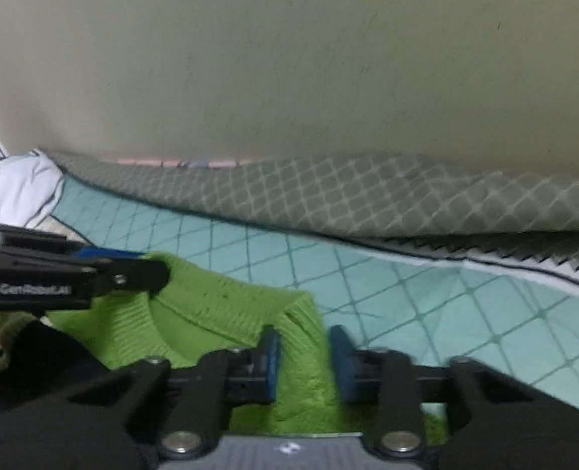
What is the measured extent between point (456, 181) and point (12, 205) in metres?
0.469

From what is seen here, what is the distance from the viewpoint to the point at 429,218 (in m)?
0.186

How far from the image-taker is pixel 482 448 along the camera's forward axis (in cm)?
4.9

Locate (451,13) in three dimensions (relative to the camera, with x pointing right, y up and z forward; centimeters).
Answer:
(7.7, 10.7, 14.5)

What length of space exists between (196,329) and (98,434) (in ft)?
0.407

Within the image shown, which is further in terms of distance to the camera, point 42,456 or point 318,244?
point 318,244

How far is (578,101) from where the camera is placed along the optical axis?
137mm

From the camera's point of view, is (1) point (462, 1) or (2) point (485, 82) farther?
(2) point (485, 82)

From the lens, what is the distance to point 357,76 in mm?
203

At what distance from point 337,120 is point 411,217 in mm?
85

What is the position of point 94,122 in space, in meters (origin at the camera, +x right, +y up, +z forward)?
(-0.235, 0.136, 0.393)

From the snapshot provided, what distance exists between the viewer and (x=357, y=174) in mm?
235

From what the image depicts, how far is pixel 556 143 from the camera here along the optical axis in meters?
0.162

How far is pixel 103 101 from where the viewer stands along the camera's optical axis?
1.153ft

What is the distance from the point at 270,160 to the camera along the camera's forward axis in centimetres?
29.9

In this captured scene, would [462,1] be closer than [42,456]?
No

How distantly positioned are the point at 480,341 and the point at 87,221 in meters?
0.362

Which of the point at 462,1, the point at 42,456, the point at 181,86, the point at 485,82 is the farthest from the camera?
the point at 181,86

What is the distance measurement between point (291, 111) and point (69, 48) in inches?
10.42

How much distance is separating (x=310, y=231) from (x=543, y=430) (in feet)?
0.651

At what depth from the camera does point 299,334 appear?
0.469 feet

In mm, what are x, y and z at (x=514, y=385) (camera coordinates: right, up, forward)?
(51, -34, 69)

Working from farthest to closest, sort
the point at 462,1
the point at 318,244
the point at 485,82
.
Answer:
the point at 318,244
the point at 485,82
the point at 462,1
